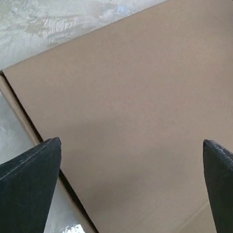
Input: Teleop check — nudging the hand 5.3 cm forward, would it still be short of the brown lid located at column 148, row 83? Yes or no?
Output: yes
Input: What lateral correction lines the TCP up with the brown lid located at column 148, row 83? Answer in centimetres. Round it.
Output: right: 1
